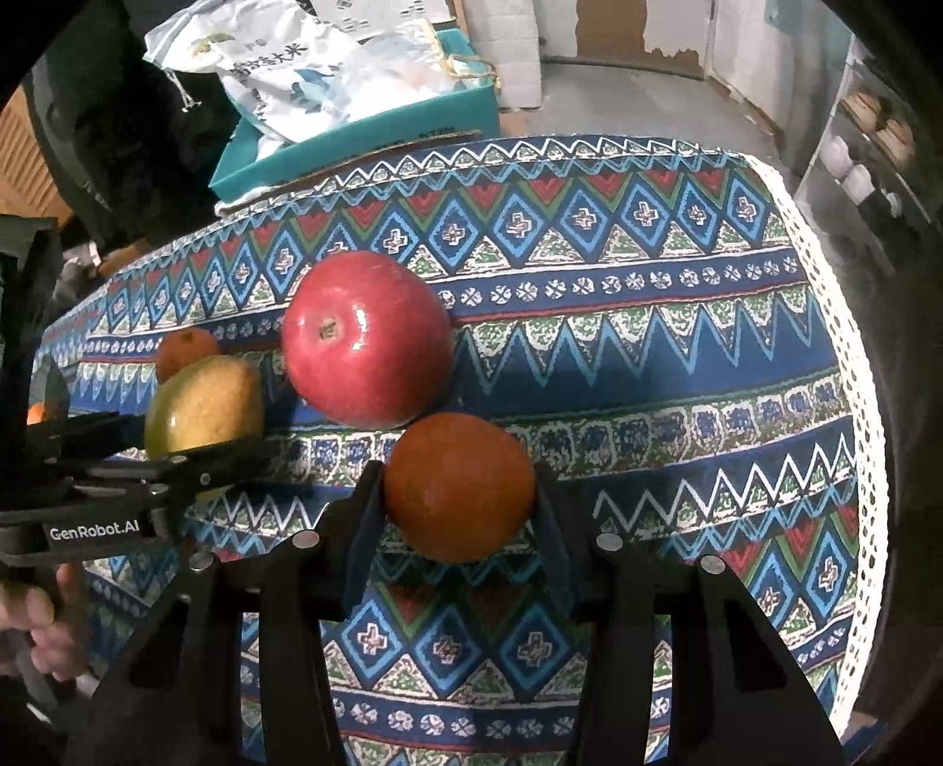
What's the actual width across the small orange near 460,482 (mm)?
43 mm
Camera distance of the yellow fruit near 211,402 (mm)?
132 mm
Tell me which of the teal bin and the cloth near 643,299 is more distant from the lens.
the teal bin
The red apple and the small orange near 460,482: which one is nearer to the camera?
the small orange
